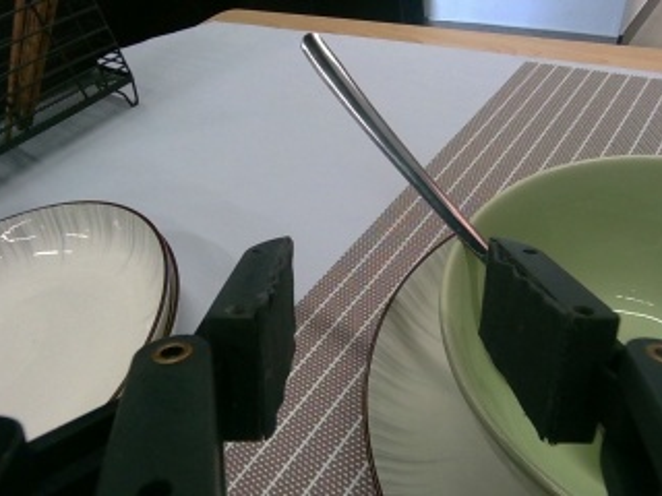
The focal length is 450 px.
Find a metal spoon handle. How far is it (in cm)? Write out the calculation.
Location: (379, 129)
Edges: (304, 36), (475, 251)
Size in the image = sqrt((475 - 304)^2 + (251 - 36)^2) = 275 px
Real size ≈ 8.4 cm
Depth = focal length * real size / size in the image = 450 * 8.4 / 275 = 13.7 cm
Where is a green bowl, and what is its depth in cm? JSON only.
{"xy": [638, 238], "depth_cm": 16.1}
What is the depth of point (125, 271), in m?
0.244
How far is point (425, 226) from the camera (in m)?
0.251
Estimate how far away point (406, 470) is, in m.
0.142
